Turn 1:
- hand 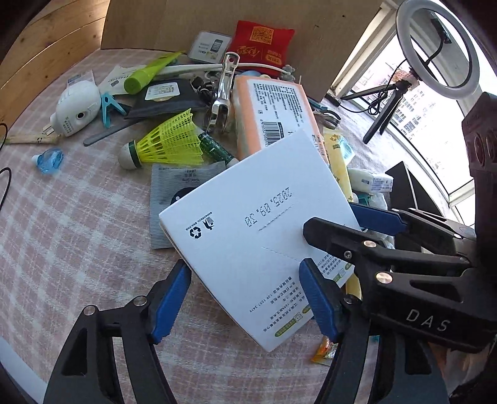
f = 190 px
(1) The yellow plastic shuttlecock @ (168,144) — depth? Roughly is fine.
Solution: 152 mm
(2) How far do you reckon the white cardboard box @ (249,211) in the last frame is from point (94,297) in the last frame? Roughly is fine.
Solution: 143 mm
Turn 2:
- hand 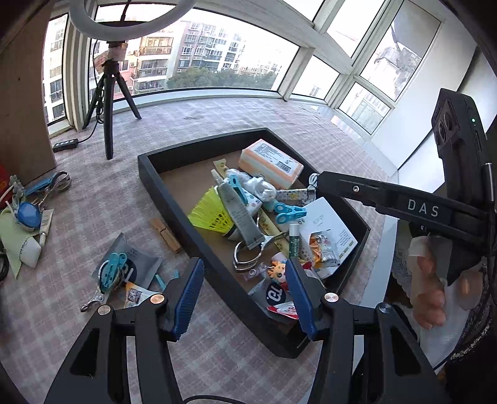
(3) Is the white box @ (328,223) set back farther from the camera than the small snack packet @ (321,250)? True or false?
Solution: true
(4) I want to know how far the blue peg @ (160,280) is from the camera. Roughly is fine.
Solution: 202 mm
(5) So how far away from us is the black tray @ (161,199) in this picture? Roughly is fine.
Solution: 236 mm
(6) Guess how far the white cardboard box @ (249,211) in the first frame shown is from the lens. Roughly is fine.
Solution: 106 mm
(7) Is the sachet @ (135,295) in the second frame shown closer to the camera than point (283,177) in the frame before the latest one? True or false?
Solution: false
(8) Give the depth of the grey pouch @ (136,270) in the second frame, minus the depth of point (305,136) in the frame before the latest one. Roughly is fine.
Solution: 77 mm
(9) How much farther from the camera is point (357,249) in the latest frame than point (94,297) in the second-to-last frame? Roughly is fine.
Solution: 203 mm
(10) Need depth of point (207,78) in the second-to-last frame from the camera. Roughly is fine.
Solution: 244 mm
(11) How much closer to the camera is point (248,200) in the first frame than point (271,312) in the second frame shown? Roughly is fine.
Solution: 116 mm
